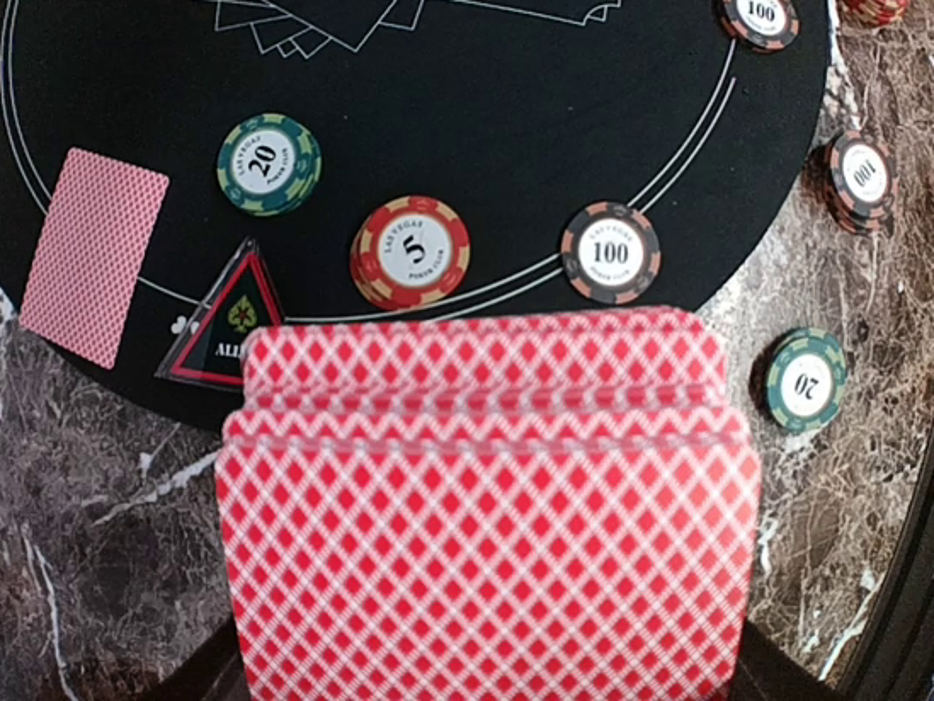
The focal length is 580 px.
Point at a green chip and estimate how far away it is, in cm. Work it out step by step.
Location: (271, 157)
Edge pixels: (234, 204), (302, 127)
Size in pixels = sqrt((302 - 234)^2 + (204 - 127)^2) = 103 px
Actual size: about 4.0 cm
Depth = focal length * actual size / size in pixels = 580 * 4.0 / 103 = 22.5 cm
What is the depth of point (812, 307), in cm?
22.6
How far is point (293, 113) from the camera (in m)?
0.227
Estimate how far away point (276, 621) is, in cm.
6.2
